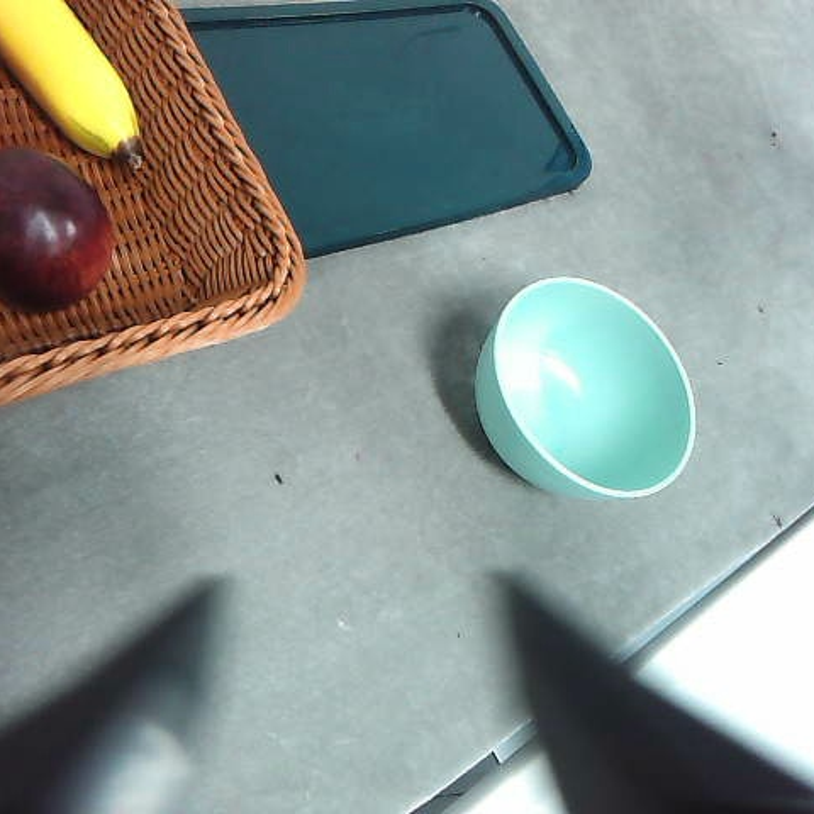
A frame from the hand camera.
Input: Q: in the tool frame, how should the end effector translate to align with the yellow banana, in centimetres?
Output: left by 13.3 centimeters, up by 9.1 centimeters
Input: Q: in the tool frame, how should the end effector translate to align with the shiny dark purple plum, in centimetres?
Output: left by 12.6 centimeters, up by 3.3 centimeters
Input: How far forward, along the gripper's axis, is the yellow banana from the tips of the jaws, in centimetres?
Output: approximately 26.6 centimeters
